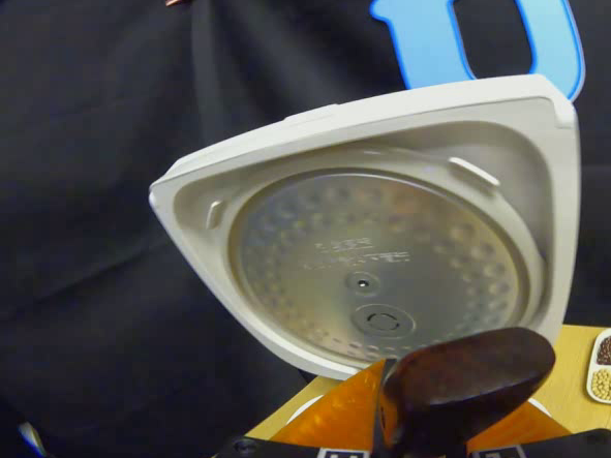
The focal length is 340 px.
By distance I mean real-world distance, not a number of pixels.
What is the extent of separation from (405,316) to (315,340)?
94 millimetres

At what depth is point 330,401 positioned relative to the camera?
10.7 cm

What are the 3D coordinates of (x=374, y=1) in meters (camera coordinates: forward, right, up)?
(0.419, 0.076, 0.421)

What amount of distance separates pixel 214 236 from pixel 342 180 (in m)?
0.116

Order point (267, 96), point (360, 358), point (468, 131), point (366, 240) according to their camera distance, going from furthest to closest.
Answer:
point (267, 96), point (360, 358), point (366, 240), point (468, 131)

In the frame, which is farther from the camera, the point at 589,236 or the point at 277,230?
the point at 589,236

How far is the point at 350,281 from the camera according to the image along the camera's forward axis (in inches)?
8.29

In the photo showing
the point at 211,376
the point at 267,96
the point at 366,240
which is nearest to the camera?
the point at 366,240

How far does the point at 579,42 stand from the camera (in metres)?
0.258

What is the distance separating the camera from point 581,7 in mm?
226

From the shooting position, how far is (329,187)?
0.165 m

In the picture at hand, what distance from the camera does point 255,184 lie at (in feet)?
0.605

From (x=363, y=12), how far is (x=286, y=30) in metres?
0.187

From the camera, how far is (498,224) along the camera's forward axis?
5.33 inches

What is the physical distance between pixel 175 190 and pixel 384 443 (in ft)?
0.616

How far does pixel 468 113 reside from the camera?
0.350ft

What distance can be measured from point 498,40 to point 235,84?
0.534 meters

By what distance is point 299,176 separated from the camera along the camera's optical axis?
172 millimetres

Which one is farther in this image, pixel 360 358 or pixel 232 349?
pixel 232 349

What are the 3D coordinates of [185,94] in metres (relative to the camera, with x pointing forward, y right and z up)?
(0.660, -0.294, 0.323)

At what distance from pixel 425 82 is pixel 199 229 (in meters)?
0.406

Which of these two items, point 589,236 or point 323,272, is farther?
point 589,236

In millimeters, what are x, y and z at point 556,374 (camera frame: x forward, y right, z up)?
(305, 306, -231)
